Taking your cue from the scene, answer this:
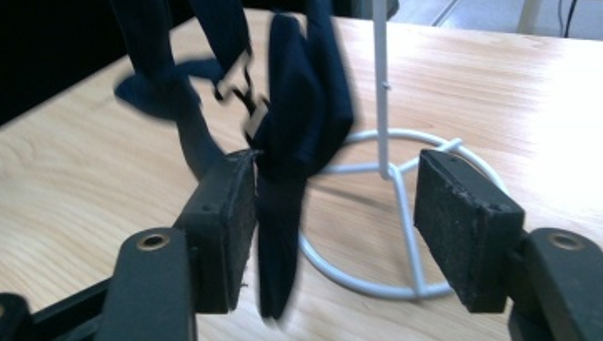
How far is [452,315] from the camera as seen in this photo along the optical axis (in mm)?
178

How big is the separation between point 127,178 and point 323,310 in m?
0.193

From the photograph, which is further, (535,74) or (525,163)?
(535,74)

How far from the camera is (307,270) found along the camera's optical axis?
0.681ft

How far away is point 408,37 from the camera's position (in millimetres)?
399

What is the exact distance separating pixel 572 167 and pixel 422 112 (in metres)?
0.111

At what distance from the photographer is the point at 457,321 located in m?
0.175

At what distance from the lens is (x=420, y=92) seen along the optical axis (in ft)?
1.042

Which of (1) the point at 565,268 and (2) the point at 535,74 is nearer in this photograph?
(1) the point at 565,268

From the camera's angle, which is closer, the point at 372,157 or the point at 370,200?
the point at 370,200

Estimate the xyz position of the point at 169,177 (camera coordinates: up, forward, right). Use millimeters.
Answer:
(-5, 283, -103)

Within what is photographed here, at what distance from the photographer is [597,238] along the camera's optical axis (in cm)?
19.4

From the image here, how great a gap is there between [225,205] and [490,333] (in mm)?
156

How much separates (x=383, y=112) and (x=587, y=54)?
0.276m

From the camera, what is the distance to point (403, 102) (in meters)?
0.310

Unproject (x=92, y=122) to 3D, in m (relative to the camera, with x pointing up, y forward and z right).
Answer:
(0.049, 0.365, -0.211)

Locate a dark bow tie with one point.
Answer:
[297, 127]

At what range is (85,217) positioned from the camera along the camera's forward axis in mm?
266
